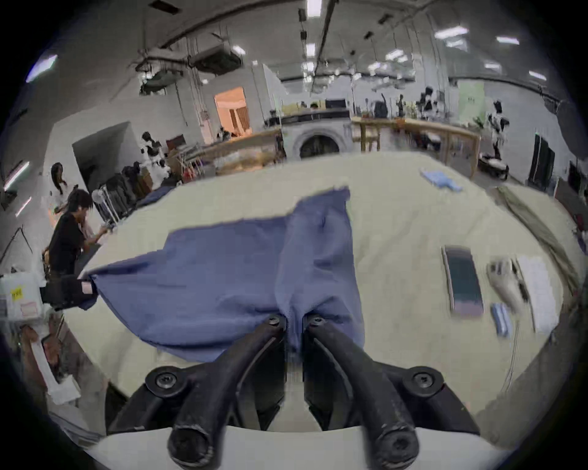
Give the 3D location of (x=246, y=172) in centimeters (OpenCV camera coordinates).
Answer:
(-28.4, -37.0, 96.5)

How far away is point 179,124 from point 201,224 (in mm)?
6439

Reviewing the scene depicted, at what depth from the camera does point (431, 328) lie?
19.1cm

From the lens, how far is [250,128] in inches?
211.48

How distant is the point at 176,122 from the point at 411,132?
7.039 meters

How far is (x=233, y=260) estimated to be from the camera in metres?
0.354

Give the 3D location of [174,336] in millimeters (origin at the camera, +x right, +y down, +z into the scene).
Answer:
(-188, 159, 201)

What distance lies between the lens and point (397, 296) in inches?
9.91

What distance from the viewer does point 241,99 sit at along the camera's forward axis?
4763 mm

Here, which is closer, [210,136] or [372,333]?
[372,333]

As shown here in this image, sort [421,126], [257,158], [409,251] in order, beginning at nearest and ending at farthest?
1. [409,251]
2. [421,126]
3. [257,158]

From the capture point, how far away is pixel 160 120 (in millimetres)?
3539

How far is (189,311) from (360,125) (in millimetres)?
1640

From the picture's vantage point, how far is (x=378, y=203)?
1.544 ft

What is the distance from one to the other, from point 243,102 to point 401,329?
275.46 inches

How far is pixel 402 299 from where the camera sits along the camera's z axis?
24.5cm

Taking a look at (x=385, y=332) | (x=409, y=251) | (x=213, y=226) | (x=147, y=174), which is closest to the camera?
(x=385, y=332)

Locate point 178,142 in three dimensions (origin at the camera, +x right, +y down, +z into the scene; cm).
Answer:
(-356.2, -287.7, 410.8)

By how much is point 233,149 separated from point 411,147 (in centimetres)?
419.3

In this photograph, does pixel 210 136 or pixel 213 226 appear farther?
pixel 210 136

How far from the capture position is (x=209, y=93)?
4.376 m

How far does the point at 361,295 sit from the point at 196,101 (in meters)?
6.952

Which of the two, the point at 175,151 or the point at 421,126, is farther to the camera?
the point at 175,151
